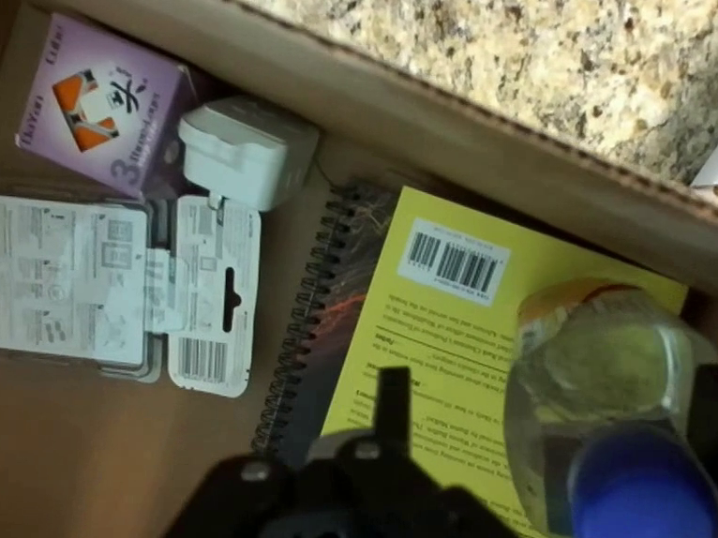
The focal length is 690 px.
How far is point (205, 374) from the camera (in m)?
0.357
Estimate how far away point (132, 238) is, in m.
0.347
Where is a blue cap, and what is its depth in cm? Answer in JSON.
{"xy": [642, 498], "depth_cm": 14.1}
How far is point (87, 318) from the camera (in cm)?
35.7
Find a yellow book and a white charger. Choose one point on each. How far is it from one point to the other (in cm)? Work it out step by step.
Yellow book: at (468, 263), depth ≈ 31.7 cm
White charger: at (251, 143), depth ≈ 29.8 cm
Gap in the image plane ≈ 10.7 cm
Depth gap = 31.7 - 29.8 = 1.9 cm
Total distance = √(gap in the image plane² + depth gap²) = √(10.7² + 1.9²) = 10.9 cm
